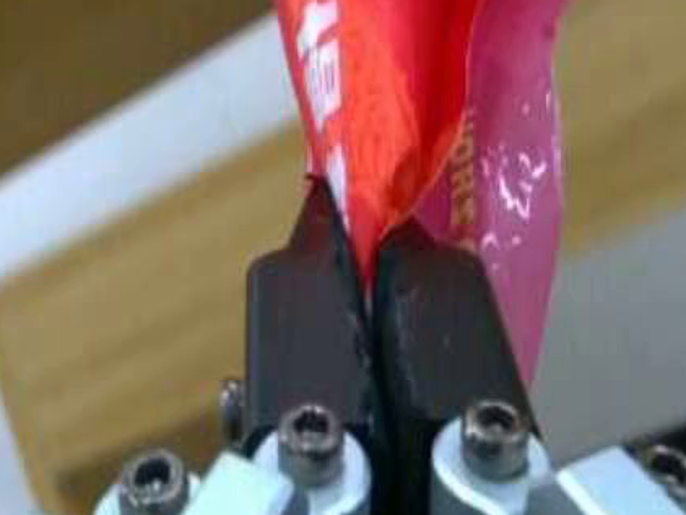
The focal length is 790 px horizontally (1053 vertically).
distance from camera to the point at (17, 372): 432 millimetres
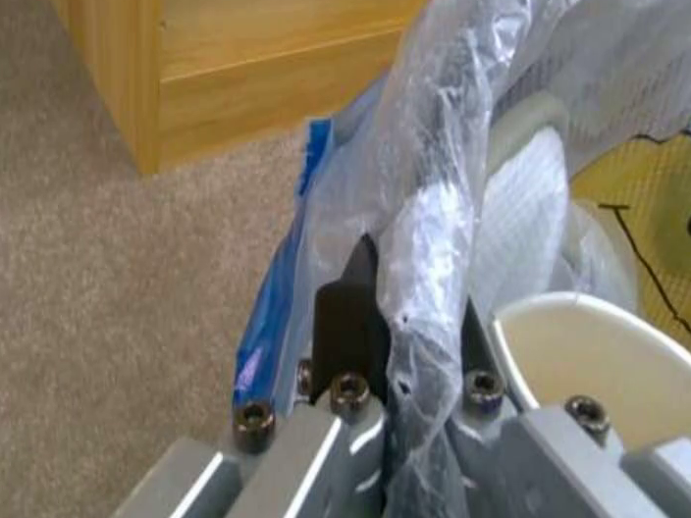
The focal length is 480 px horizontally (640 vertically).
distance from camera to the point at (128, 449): 380 millimetres
